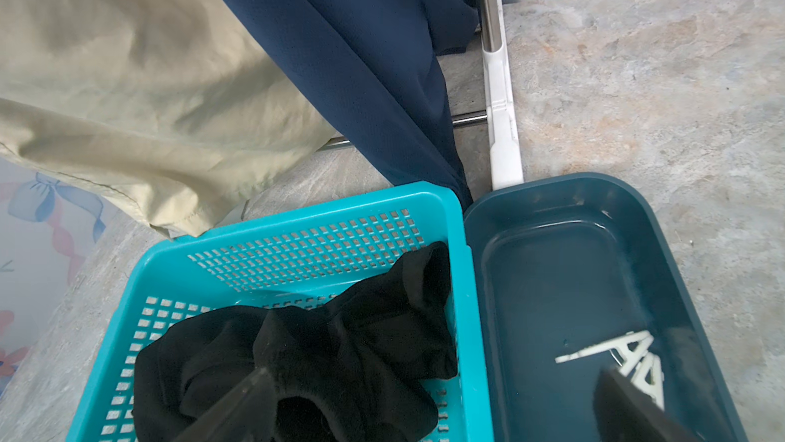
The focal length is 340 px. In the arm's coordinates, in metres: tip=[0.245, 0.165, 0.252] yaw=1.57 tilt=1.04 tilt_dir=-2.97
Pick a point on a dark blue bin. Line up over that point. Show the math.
Dark blue bin: at (555, 208)
Going straight down, the gripper lands at: (521, 408)
Gap right in the image ≈ 0.054 m
Gap up in the image ≈ 0.161 m
Image right, in the arm's axes = (cos(yaw), sin(yaw)) = (cos(1.57), sin(1.57)) = (0.001, 1.000)
Image up, in the arm's axes = (-sin(yaw), cos(yaw)) = (-1.000, 0.001)
Move = gap right * image right + gap up * image up = 0.054 * (0.001, 1.000) + 0.161 * (-1.000, 0.001) = (-0.161, 0.054) m
Target = tip + move = (0.245, 0.165) + (-0.161, 0.054) = (0.084, 0.219) m
Distance to move = sqrt((-0.161)^2 + 0.054^2) = 0.170 m
Lined up before the move (within 0.02 m)? 0.170 >= 0.02, so no
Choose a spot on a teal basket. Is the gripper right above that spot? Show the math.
Teal basket: at (316, 229)
Going straight down, the gripper lands at: (521, 408)
Gap right in the image ≈ -0.174 m
Gap up in the image ≈ 0.140 m
Image right, in the arm's axes = (cos(yaw), sin(yaw)) = (cos(1.57), sin(1.57)) = (0.001, 1.000)
Image up, in the arm's axes = (-sin(yaw), cos(yaw)) = (-1.000, 0.001)
Move = gap right * image right + gap up * image up = -0.174 * (0.001, 1.000) + 0.140 * (-1.000, 0.001) = (-0.140, -0.174) m
Target = tip + move = (0.245, 0.165) + (-0.140, -0.174) = (0.105, -0.009) m
Distance to move = sqrt((-0.140)^2 + (-0.174)^2) = 0.223 m
Lined up (within 0.02 m)? 0.223 >= 0.02, so no
